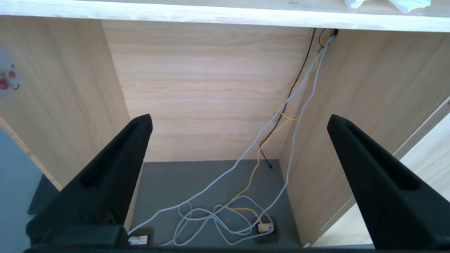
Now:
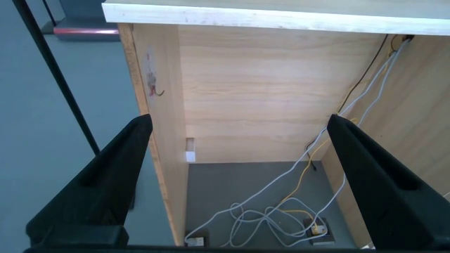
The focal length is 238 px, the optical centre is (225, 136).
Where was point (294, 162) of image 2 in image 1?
[247, 160]
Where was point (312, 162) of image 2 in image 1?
[266, 160]
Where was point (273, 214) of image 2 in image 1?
[221, 212]
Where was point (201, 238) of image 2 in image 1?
[145, 237]
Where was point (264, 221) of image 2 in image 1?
[211, 219]
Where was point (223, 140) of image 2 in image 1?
[174, 138]
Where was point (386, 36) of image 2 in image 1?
[314, 31]
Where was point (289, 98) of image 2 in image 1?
[231, 95]
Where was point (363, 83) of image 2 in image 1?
[302, 80]
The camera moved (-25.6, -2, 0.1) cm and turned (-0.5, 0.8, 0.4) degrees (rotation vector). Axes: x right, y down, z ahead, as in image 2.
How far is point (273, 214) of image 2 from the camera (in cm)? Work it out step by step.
In image 1: (221, 212)
Lens distortion: small
With the camera's turn undone = (221, 212) rotated by (0.5, -0.8, -0.4) degrees = (218, 210)
Disparity in x = 218 - 273 = -55 px
Pixels from centre = 218 - 225 = -7 px
Depth = (focal length * move right - pixels from centre * move ahead) / disparity = (238 * (-25.6) - (-7) * 0.1) / (-55) = (-6092.8 - (-0.7)) / (-55) = -6092.1 / (-55) = 110.8 cm
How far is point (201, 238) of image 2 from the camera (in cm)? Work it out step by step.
In image 1: (145, 237)
Lens distortion: small
With the camera's turn undone = (145, 237) rotated by (0.5, -0.8, -0.4) degrees = (142, 236)
Disparity in x = 142 - 201 = -59 px
Pixels from centre = 142 - 225 = -83 px
Depth = (focal length * move right - pixels from centre * move ahead) / disparity = (238 * (-25.6) - (-83) * 0.1) / (-59) = (-6092.8 - (-8.3)) / (-59) = -6084.5 / (-59) = 103.1 cm
